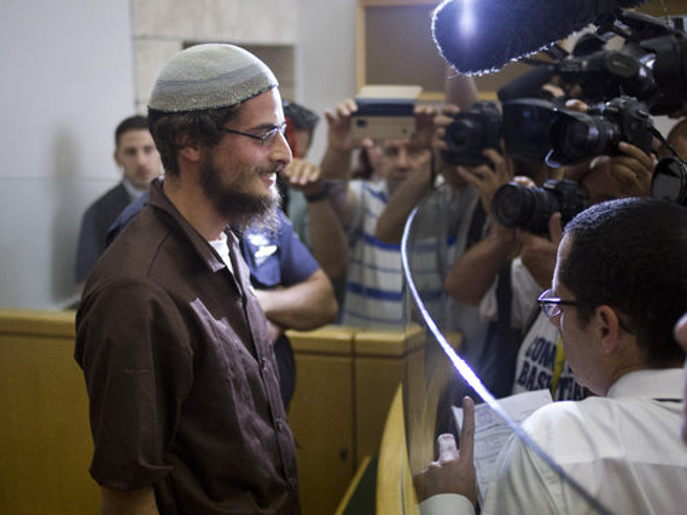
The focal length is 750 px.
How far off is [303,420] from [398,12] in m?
3.75

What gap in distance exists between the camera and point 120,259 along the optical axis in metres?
1.21

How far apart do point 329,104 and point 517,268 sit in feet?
12.5

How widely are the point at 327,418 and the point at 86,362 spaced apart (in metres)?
1.26

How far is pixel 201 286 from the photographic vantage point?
4.26 feet

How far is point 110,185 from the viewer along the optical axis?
289 centimetres

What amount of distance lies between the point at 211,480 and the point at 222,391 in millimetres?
156

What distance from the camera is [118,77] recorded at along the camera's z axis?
333cm

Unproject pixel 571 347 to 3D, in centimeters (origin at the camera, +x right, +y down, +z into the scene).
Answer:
(31, 12, 104)

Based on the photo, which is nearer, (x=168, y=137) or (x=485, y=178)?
(x=168, y=137)

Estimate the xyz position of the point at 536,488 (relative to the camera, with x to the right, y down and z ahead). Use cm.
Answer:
(20, 24, 78)

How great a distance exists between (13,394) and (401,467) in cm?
133

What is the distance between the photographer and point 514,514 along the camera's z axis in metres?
0.81

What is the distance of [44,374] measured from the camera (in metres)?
2.29

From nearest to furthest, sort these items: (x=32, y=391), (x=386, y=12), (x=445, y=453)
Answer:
(x=445, y=453) → (x=32, y=391) → (x=386, y=12)

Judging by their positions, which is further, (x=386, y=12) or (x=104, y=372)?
(x=386, y=12)

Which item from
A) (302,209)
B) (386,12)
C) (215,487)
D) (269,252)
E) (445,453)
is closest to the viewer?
(445,453)

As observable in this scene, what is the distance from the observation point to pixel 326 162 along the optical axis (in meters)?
2.51

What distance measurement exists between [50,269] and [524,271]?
175cm

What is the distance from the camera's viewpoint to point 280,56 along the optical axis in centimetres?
540

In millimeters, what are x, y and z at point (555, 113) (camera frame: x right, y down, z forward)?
(384, -263, 1381)

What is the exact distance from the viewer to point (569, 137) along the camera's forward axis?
1325 millimetres

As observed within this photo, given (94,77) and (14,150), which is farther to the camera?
(94,77)
